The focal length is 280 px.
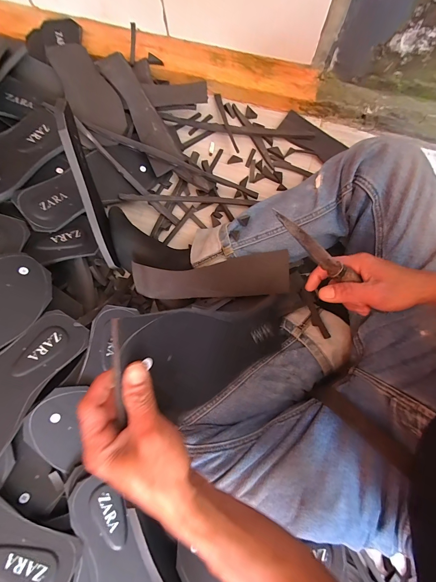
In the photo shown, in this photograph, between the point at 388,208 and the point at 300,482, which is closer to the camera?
the point at 300,482

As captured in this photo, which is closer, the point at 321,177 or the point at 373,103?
the point at 321,177

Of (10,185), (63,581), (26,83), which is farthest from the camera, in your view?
(26,83)

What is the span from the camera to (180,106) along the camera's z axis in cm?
55.6

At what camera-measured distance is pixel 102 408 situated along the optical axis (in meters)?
0.221

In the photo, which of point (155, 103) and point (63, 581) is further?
point (155, 103)

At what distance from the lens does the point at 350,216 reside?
0.414 meters

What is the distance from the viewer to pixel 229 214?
545 millimetres

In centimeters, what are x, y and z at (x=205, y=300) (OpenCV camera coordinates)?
(-2.0, 1.7, 45.7)

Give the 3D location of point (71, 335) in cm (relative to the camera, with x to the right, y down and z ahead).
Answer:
(-21.7, 6.6, 40.8)

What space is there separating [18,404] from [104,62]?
2.064ft

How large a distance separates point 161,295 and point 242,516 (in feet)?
1.018

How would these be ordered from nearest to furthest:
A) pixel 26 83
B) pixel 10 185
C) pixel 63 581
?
pixel 63 581 → pixel 10 185 → pixel 26 83

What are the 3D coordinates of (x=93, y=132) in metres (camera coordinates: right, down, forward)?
(-0.230, -0.293, 0.510)

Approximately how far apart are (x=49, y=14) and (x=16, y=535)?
91.7 centimetres

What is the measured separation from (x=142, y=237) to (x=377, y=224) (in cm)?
37.5

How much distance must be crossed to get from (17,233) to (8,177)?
9.6 centimetres

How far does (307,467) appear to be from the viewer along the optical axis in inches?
13.82

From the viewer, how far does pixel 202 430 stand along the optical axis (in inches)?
14.56

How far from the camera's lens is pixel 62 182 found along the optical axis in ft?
1.548

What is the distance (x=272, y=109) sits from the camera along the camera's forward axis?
60.2 centimetres

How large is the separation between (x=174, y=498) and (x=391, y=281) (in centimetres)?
29.5

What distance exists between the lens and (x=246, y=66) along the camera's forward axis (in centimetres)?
57.5
